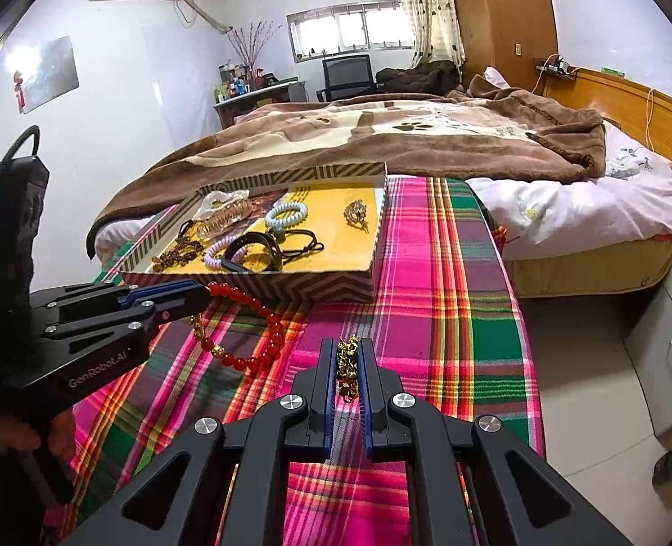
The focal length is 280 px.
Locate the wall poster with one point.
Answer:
(44, 73)

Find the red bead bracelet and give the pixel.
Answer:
[251,314]

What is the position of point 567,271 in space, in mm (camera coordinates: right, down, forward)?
(492, -6, 439)

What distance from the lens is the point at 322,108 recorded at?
143.0cm

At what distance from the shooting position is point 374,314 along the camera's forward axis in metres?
0.211

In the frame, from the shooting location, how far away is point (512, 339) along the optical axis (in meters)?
0.166

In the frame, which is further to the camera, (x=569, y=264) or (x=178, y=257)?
(x=569, y=264)

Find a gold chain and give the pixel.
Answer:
[347,366]

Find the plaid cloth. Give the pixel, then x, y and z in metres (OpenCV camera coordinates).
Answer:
[436,291], at (0.082, 0.015, 0.217)

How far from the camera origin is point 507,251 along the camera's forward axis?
0.435 m

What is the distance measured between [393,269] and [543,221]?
376mm

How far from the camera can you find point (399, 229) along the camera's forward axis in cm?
29.0

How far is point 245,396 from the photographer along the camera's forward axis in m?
0.173

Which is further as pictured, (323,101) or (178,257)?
(323,101)

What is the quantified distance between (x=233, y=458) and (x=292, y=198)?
0.367 m

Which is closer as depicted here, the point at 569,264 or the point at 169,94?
the point at 569,264

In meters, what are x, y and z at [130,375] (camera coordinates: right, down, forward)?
(-0.196, 0.095, 0.196)

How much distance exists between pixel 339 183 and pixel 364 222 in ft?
0.375

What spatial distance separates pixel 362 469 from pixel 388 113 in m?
1.200

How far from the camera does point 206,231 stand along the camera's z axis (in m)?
0.333

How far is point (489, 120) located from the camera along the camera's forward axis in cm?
91.8
